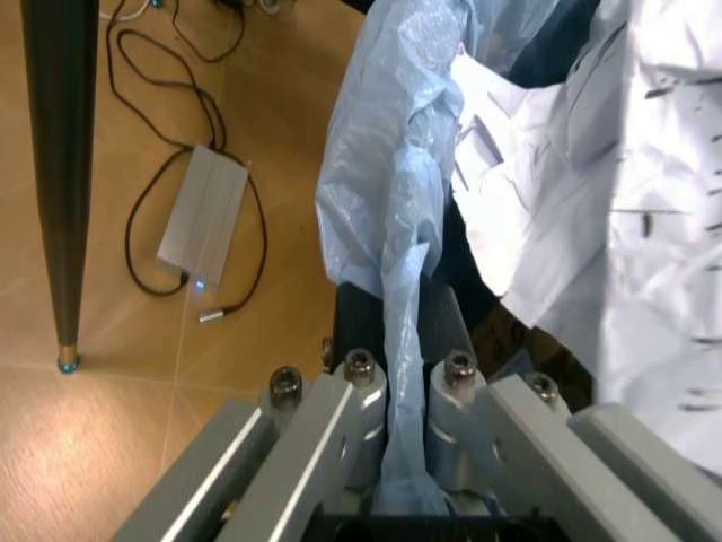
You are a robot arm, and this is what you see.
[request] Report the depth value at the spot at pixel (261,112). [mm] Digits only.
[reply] 1046
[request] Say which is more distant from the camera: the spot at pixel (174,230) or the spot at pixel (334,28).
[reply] spot at pixel (334,28)
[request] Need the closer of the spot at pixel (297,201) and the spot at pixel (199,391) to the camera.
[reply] spot at pixel (199,391)
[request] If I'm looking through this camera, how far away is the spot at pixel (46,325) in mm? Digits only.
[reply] 670
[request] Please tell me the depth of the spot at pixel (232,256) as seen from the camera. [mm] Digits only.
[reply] 878
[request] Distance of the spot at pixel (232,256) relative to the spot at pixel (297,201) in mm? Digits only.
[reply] 223
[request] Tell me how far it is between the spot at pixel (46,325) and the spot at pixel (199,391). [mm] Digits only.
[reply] 285
